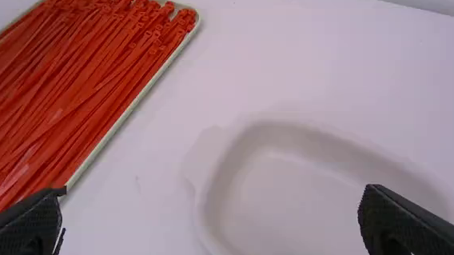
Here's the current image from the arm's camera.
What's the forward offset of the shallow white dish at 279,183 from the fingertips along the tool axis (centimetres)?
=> 15.6 cm.
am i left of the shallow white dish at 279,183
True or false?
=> True.
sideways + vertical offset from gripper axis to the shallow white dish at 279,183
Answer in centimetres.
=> Right: 6.3 cm and down: 13.5 cm.
